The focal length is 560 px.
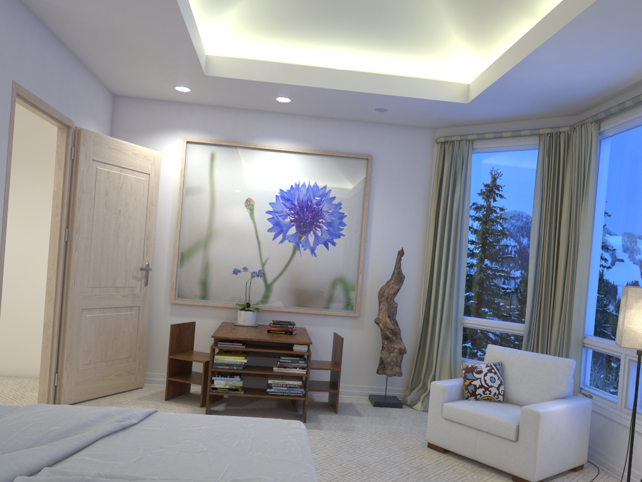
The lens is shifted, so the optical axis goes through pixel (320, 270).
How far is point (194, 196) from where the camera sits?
4906mm

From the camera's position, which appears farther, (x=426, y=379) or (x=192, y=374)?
(x=426, y=379)

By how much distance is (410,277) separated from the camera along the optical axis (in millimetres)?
5094

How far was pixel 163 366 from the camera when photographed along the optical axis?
16.2ft

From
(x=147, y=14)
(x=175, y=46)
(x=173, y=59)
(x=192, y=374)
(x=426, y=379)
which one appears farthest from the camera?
(x=426, y=379)

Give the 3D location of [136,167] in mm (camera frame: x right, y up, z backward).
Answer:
(-1489, 832, -4492)

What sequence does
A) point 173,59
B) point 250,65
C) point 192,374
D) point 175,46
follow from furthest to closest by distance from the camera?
1. point 192,374
2. point 250,65
3. point 173,59
4. point 175,46

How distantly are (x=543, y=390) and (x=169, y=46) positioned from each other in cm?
327

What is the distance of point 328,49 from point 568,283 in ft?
8.24

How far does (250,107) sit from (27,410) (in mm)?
3391

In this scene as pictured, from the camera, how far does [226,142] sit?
4.90 metres

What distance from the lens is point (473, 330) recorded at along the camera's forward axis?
4807mm

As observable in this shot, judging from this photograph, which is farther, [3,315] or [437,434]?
[3,315]

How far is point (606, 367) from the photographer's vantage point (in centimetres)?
374

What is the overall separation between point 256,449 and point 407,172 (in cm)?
361

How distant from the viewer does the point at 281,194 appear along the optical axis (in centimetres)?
497

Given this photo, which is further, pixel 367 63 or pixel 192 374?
pixel 192 374

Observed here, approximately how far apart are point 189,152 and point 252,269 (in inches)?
45.9

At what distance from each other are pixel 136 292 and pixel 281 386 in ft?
4.89

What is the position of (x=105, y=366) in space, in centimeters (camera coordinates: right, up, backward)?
(-169, -75, -437)

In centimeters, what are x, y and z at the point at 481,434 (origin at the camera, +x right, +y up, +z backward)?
(100, -102, -345)

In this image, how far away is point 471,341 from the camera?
15.8ft

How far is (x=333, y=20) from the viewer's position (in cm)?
395
